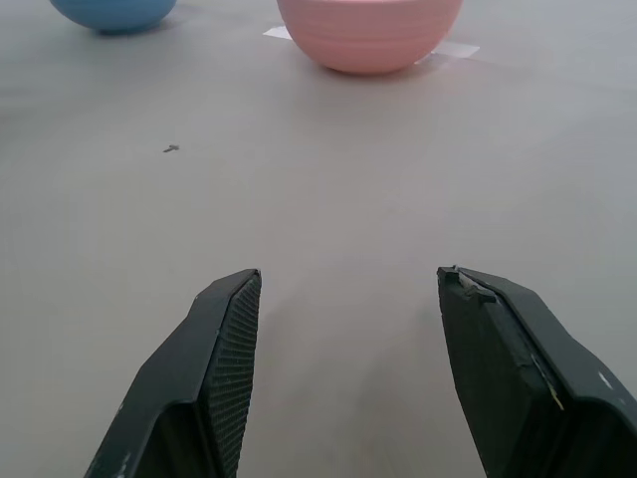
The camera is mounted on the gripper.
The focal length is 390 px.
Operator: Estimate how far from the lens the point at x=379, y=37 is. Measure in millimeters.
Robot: 220
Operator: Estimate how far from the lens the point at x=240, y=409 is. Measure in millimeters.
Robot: 75
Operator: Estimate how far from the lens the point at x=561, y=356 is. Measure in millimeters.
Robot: 60
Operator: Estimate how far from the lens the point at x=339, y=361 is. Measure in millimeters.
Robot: 96
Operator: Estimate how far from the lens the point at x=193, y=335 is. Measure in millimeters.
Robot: 68
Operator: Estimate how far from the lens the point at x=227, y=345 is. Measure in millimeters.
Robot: 70
